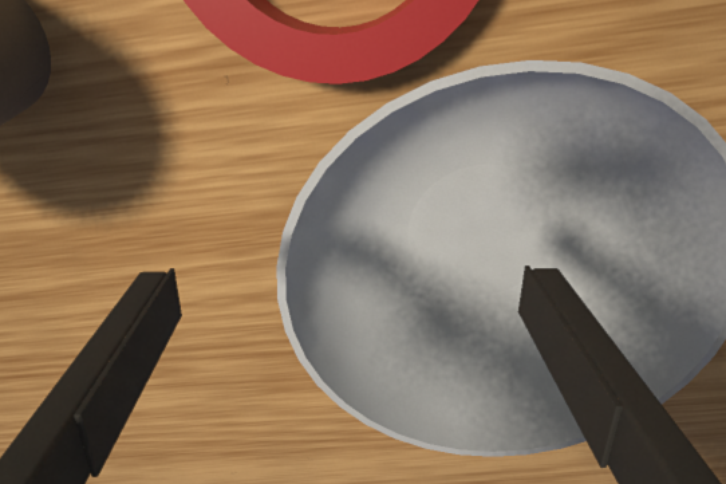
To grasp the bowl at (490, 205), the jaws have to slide right.
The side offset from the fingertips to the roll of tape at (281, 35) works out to 2.2cm to the left.
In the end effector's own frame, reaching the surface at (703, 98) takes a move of 13.3cm to the right, 2.6cm up and 8.4cm forward.
